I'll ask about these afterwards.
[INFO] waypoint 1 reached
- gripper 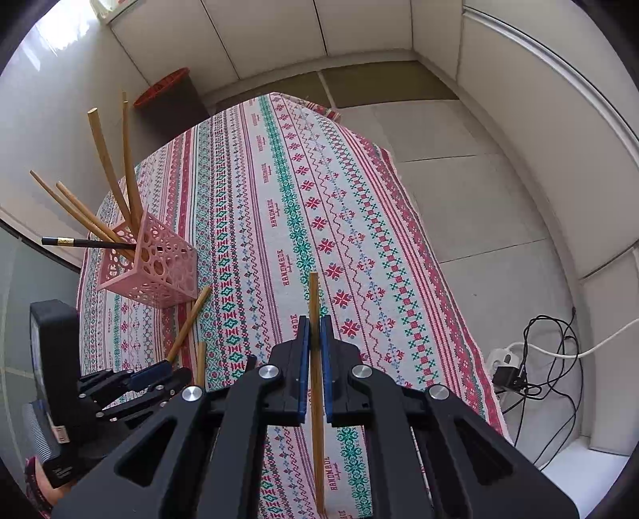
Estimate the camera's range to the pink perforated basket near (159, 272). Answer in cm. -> ~21.1cm
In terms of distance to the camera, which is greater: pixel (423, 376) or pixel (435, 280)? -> pixel (435, 280)
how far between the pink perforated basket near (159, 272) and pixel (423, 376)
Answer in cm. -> ~26.9cm
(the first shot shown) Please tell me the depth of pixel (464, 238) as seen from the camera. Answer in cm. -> ~49.0cm
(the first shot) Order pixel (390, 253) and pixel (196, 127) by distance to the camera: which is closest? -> pixel (390, 253)
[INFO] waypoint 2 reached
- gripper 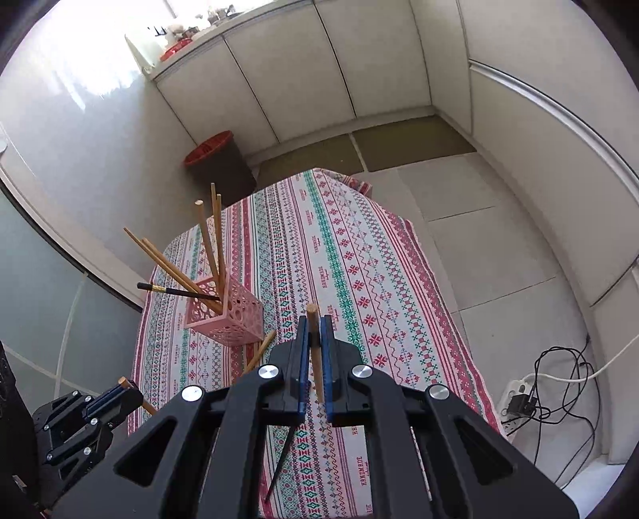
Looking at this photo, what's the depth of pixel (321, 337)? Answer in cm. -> ~10.6cm
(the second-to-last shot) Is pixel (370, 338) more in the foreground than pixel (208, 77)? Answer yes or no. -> yes
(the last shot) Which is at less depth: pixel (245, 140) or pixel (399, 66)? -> pixel (399, 66)
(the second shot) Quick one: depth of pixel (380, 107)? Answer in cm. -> ~99.7cm
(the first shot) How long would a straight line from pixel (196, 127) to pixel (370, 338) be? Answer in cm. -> ~48.1cm
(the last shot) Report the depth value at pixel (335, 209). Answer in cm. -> ~47.1cm
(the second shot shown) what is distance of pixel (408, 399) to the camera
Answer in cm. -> ~7.0cm
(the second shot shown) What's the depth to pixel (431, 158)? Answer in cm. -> ~84.5cm
